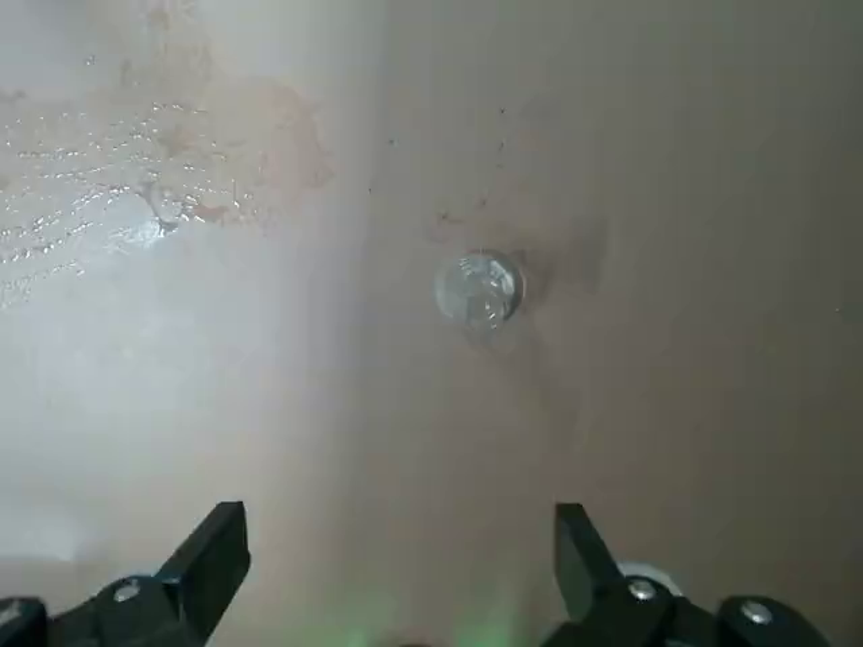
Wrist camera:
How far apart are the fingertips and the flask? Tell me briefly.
About 44.6cm.
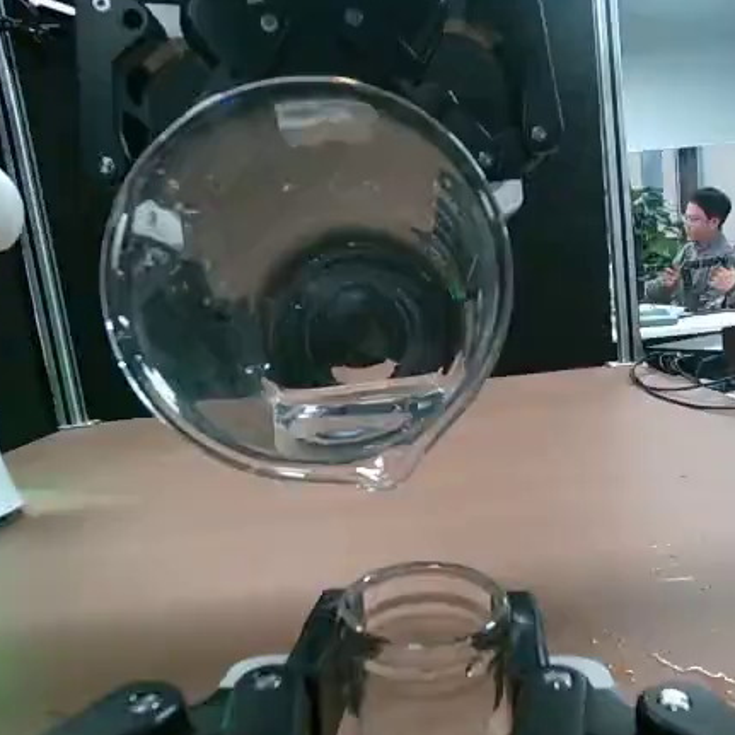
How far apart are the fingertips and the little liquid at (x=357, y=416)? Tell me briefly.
About 7.1cm.
